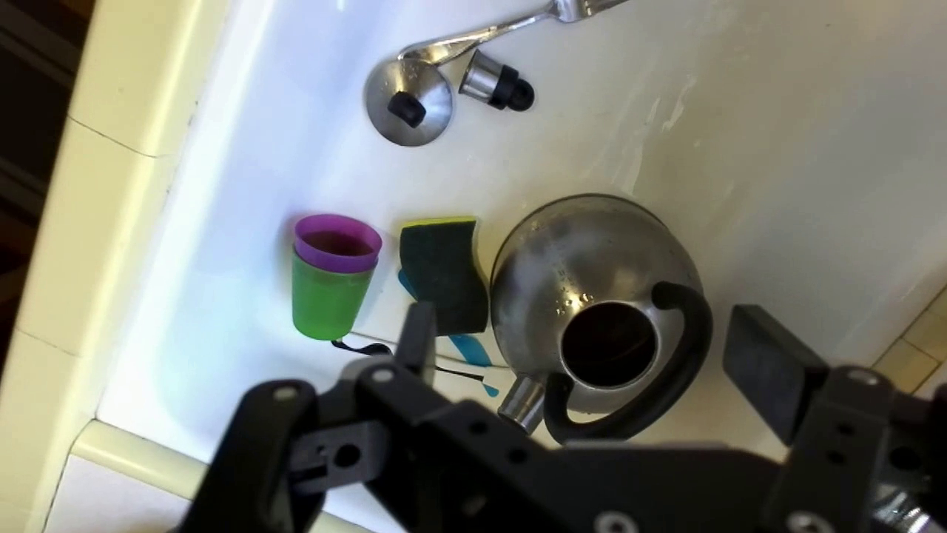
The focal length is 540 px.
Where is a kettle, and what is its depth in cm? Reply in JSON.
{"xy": [600, 309], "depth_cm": 43.2}
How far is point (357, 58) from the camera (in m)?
0.470
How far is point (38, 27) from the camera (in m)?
1.375
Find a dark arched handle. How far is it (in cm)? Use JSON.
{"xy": [619, 424], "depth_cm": 32.7}
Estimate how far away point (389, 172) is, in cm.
50.9
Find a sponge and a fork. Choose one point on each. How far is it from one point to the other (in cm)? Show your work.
Sponge: pixel (435, 252), depth ≈ 51.1 cm
Fork: pixel (445, 49), depth ≈ 46.8 cm
Gap across the image ≈ 17.5 cm
Depth gap = 51.1 - 46.8 = 4.3 cm
Distance = sqrt(gap across the image^2 + depth gap^2) = sqrt(17.5^2 + 4.3^2) = 18.0 cm
